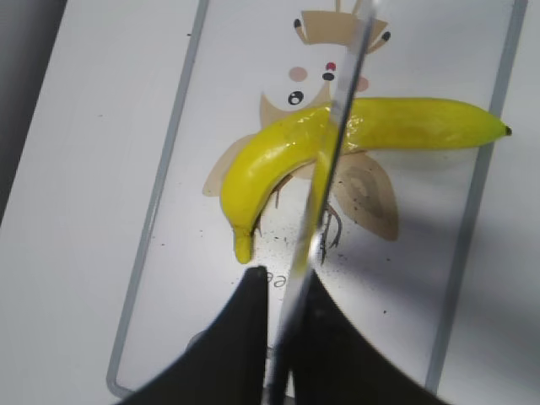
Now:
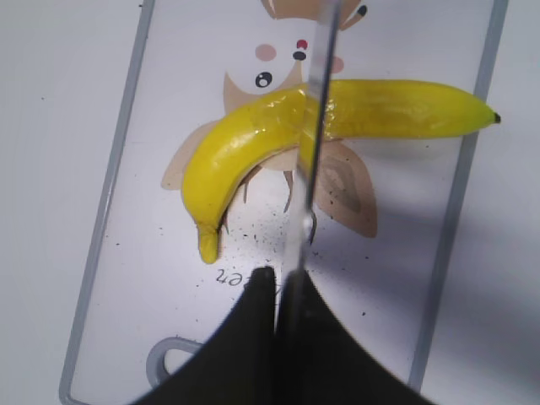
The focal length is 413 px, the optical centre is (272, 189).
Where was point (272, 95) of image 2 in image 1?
[302, 112]
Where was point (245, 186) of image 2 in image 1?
[277, 193]
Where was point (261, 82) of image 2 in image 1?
[294, 100]
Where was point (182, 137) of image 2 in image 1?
[221, 150]
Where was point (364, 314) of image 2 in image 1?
[385, 312]
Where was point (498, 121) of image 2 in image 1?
[509, 133]
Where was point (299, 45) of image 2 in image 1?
[328, 68]
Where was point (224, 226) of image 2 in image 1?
[258, 229]
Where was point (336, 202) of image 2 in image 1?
[360, 208]
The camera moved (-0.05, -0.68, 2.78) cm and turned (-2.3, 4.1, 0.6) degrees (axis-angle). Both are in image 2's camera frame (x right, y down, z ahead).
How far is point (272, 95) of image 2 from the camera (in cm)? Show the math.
In image 1: (302, 112)
Lens distortion: small
With the camera's turn undone = (302, 112) rotated by (2.3, -4.1, -0.6) degrees = (272, 95)
Disparity in x = 272 - 272 = 0 px, too small to triangulate
Depth by eye ~ 22.9 cm
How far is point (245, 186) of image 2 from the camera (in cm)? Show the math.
In image 1: (277, 193)
Lens distortion: small
With the camera's turn undone = (277, 193) rotated by (2.3, -4.1, -0.6) degrees = (247, 177)
Disparity in y = 177 - 186 = -9 px, too small to triangulate
Depth by eye ~ 26.1 cm
